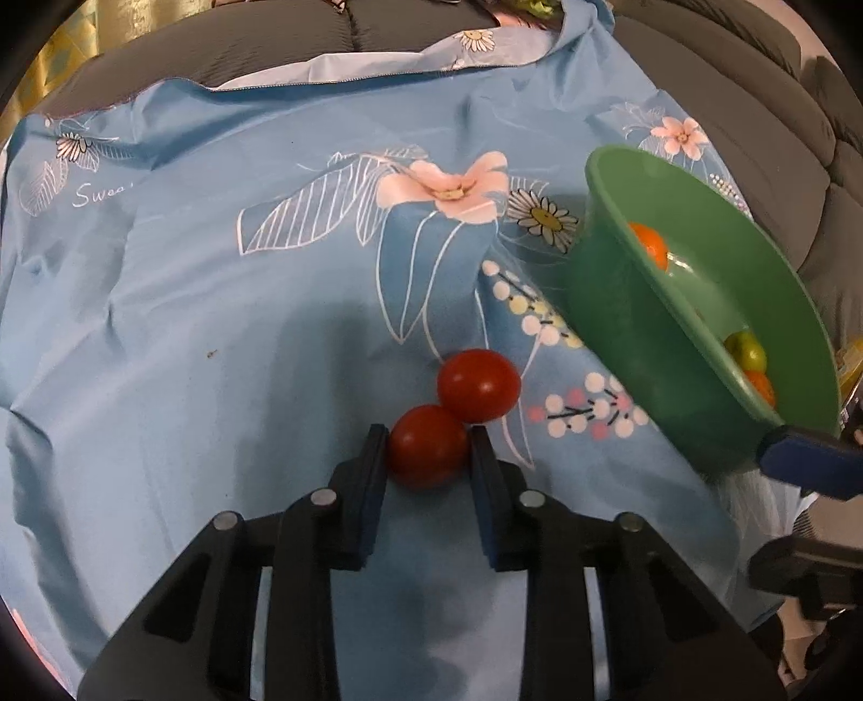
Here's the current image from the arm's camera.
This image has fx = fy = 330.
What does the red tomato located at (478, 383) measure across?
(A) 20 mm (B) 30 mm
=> B
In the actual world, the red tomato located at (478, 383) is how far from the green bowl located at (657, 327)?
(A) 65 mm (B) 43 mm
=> A
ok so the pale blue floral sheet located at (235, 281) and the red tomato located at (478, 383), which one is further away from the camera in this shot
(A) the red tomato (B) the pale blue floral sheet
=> B
